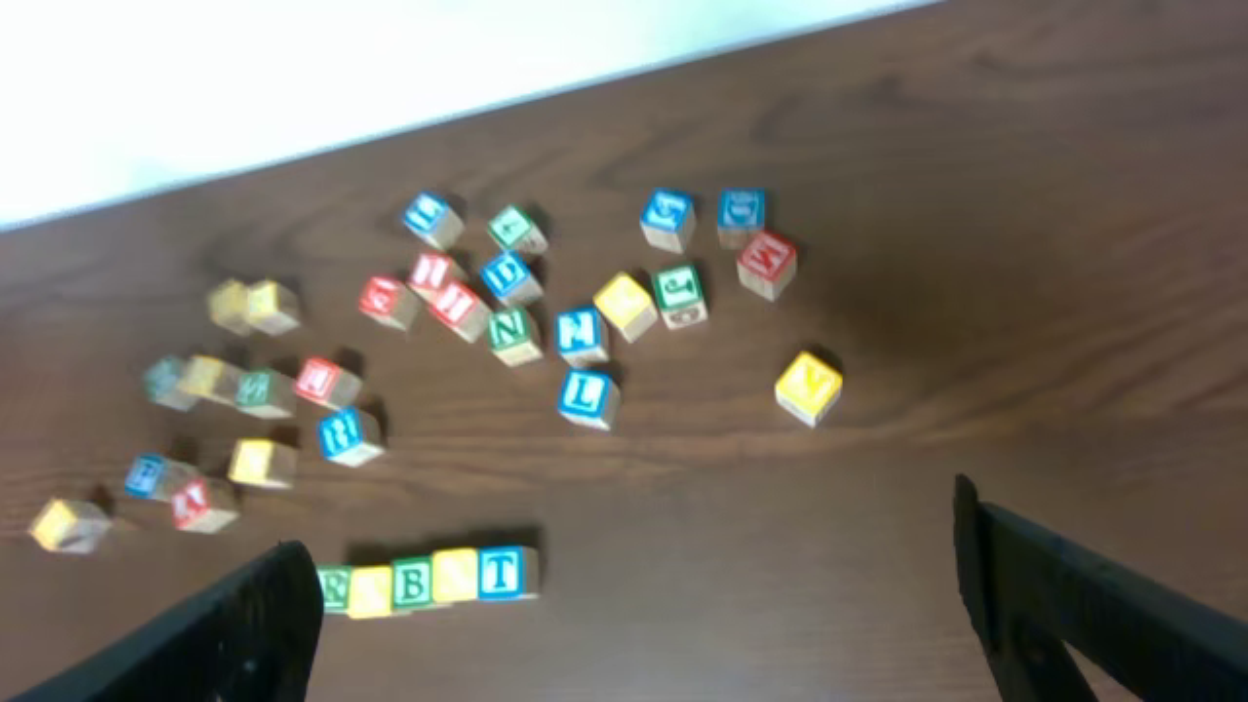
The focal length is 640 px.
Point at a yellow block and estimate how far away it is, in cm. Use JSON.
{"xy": [453, 562], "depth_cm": 40.4}
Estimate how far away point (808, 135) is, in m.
0.49
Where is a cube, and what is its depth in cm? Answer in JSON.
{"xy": [808, 387], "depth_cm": 38.9}
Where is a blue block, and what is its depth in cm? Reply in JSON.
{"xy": [669, 207], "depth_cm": 45.9}
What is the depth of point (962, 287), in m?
0.42
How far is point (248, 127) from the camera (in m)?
0.59
